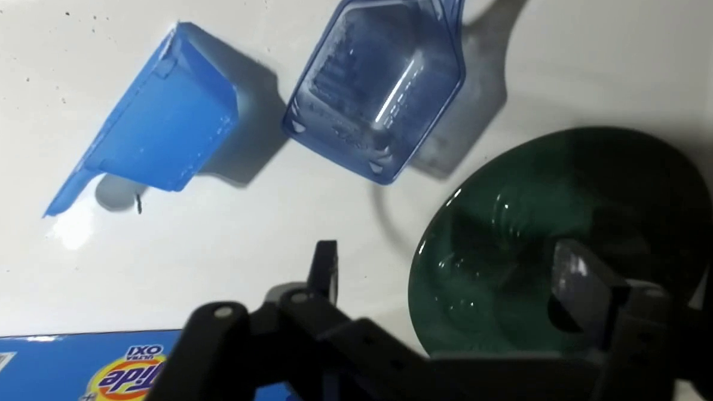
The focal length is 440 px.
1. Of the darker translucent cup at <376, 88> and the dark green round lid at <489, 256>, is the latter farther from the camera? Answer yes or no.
Yes.
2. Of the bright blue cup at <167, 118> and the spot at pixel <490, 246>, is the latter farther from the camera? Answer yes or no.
Yes.
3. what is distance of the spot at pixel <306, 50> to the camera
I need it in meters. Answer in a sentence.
Along the camera's viewing axis, the spot at pixel <306, 50> is 0.254 meters out.
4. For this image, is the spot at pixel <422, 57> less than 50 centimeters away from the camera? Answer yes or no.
Yes.
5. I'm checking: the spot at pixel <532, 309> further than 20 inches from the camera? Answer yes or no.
No.
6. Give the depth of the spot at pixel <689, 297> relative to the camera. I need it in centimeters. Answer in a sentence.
Looking through the camera, the spot at pixel <689, 297> is about 34.9 centimeters away.
